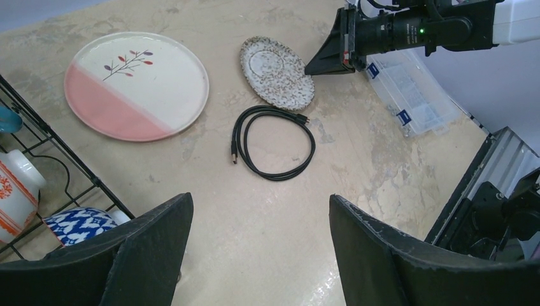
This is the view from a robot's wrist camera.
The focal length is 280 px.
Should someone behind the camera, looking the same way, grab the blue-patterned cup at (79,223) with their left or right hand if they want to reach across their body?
right
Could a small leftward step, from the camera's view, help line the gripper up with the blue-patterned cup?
yes
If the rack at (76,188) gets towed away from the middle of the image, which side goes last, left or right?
right
